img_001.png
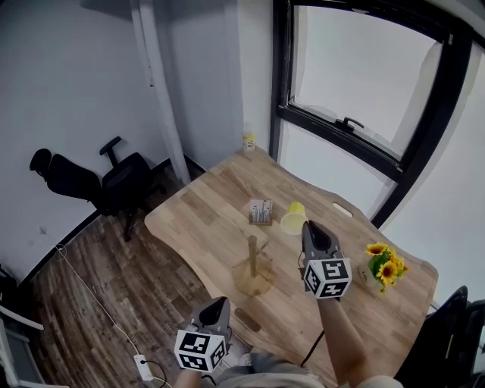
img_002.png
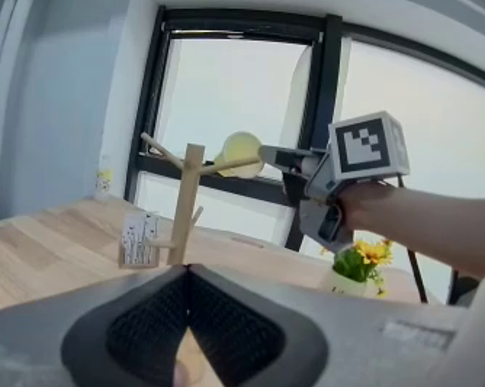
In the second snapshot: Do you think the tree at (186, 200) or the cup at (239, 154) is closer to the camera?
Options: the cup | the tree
the tree
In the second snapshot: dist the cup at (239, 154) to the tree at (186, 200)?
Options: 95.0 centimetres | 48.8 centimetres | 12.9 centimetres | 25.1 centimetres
12.9 centimetres
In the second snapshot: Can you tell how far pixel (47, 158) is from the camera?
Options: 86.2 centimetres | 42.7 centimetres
86.2 centimetres
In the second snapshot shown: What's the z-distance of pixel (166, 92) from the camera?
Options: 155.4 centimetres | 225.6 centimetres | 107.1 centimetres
107.1 centimetres
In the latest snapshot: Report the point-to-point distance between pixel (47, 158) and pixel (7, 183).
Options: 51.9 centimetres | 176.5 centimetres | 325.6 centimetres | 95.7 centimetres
51.9 centimetres
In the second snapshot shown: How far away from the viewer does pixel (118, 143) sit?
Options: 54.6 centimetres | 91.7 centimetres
91.7 centimetres
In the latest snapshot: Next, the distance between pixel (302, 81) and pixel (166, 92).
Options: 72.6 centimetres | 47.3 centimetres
72.6 centimetres
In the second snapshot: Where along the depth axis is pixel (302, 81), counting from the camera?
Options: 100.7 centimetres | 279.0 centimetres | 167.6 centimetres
100.7 centimetres
